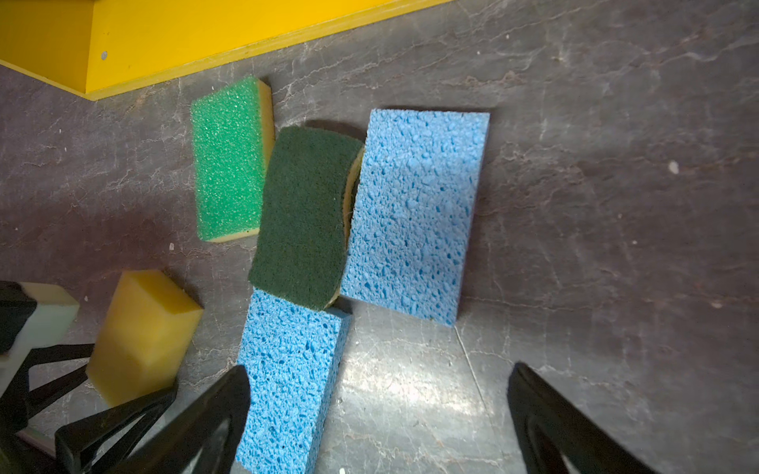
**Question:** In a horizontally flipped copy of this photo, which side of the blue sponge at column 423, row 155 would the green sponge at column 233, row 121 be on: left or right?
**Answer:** right

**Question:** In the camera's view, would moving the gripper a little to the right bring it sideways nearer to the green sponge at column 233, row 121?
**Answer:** no

